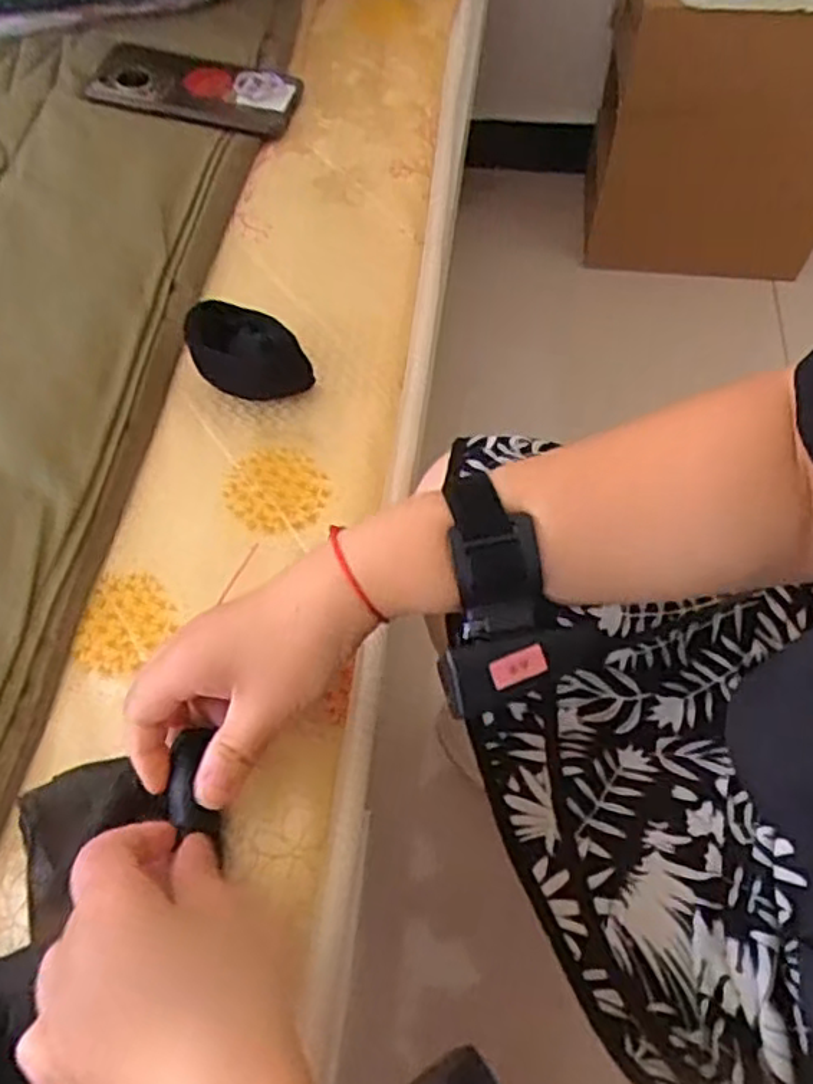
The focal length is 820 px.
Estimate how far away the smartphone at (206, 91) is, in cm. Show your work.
Edge pixels: (97, 68), (296, 110)
True size across the line of sight ≈ 16.5 cm
Apparent size = √((296 − 97)² + (110 − 68)²) = 203 px
Distance from the camera = focal length × true size ÷ apparent size = 820 × 16.5 ÷ 203 = 66.7 cm
